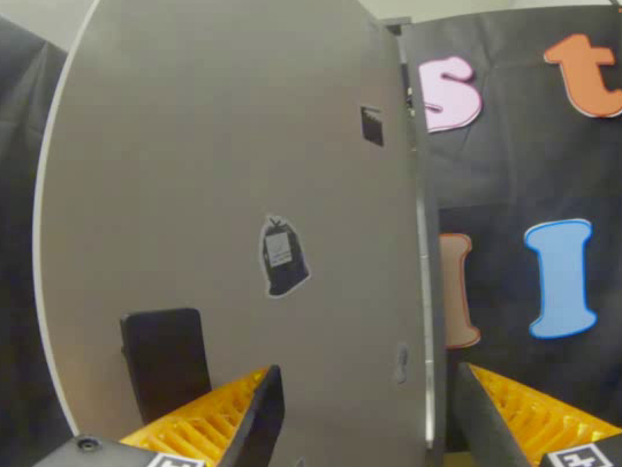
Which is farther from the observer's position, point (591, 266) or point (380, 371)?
point (591, 266)

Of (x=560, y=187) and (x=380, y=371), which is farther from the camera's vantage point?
(x=560, y=187)

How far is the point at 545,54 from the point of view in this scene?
28.41 inches

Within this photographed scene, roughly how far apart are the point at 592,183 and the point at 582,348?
0.43m

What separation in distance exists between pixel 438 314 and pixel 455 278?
19.66 inches

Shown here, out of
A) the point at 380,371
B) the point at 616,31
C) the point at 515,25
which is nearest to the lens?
the point at 380,371

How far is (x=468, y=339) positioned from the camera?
0.81 m

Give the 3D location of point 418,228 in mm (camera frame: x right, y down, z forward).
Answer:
(116, -5, 396)

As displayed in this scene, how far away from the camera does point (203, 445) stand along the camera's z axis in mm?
87

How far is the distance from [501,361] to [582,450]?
0.85m

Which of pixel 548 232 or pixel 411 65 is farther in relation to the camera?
pixel 548 232

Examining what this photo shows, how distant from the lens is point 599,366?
619 mm

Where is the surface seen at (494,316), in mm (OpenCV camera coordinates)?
(419, 227, 784)

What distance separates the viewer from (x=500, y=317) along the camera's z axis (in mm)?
776

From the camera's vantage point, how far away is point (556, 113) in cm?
70.8

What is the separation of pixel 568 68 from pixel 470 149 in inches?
14.42

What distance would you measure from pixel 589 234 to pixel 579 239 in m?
0.03

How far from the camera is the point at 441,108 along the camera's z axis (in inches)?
33.94

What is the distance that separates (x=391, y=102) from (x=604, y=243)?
0.64 metres

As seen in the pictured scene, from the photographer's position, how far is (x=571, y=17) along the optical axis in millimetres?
672

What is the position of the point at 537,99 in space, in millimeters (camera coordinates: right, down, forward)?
(534, -372, 736)

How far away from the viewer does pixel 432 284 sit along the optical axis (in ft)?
1.26

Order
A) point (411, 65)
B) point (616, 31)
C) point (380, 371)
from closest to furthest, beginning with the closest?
point (380, 371)
point (411, 65)
point (616, 31)
